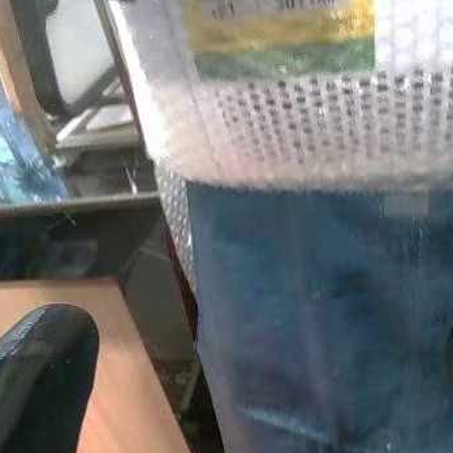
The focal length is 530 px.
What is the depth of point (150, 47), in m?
0.255
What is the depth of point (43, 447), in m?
0.072
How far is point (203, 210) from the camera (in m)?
0.342
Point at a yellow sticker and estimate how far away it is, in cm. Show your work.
Position in the image: (270, 20)
Edges: (188, 22), (374, 22)
Size in the image = 374 - 188 = 186 px
Physical size ~ 8.2 cm
Distance = focal length * physical size / size in the image = 530 * 8.2 / 186 = 23.4 cm
